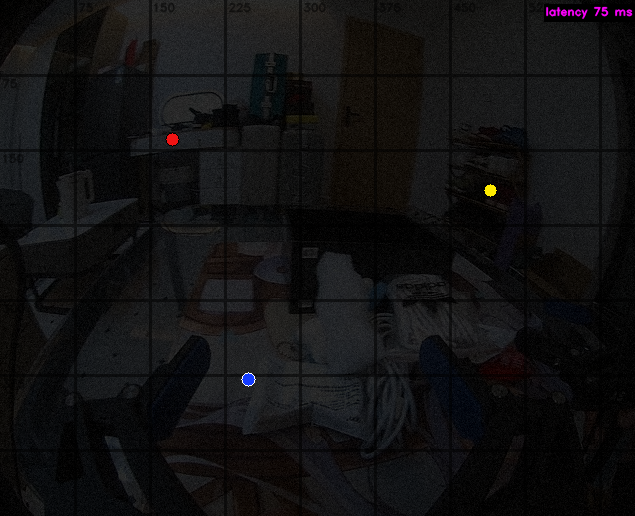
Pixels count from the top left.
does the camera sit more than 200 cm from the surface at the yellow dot no
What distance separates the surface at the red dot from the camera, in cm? From where the picture was taken, the surface at the red dot is about 159.0 cm away.
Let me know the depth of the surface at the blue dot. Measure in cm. Relative to the camera, the surface at the blue dot sits at a depth of 16.0 cm.
